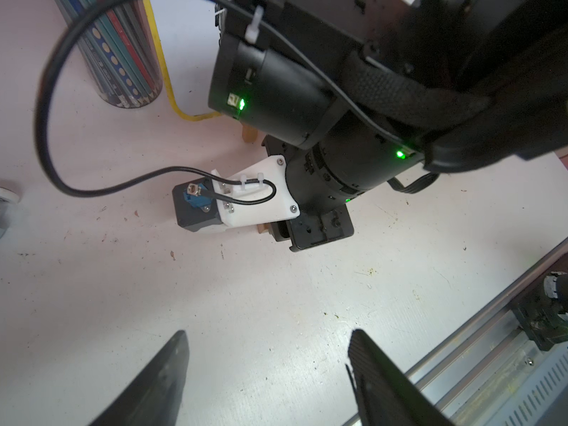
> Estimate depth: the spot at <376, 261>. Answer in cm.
That's 34.0 cm.
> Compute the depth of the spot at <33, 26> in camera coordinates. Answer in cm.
29.3 cm from the camera.
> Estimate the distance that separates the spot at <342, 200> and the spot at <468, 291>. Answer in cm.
Around 31.0 cm, point to point.
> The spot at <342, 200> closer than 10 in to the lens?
Yep
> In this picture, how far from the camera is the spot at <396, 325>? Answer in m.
Roughly 0.321 m from the viewpoint.
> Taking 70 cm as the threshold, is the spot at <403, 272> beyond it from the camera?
Nope
